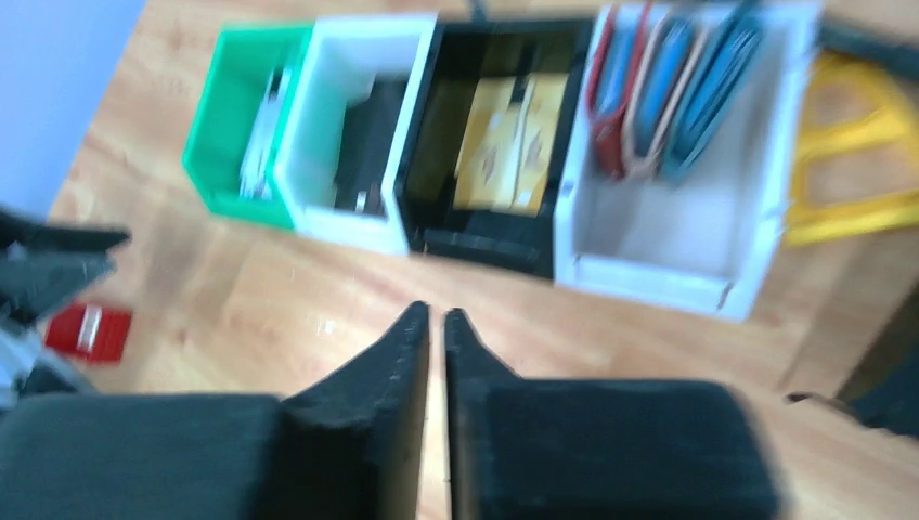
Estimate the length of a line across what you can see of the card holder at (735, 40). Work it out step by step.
True span ≈ 2.5 cm
Edges: (689, 80), (731, 101)
Span in pixels = √((731 − 689)² + (101 − 80)²) = 47 px
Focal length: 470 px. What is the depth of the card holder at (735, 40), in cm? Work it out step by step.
Distance from the camera = focal length × true span / span in pixels = 470 × 2.5 / 47 = 25.0 cm
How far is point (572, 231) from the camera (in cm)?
30.0
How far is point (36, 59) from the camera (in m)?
0.613
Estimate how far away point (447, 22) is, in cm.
35.3
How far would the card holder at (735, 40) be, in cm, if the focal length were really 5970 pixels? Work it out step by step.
Distance from the camera = focal length × true span / span in pixels = 5970 × 2.5 / 47 = 317.6 cm
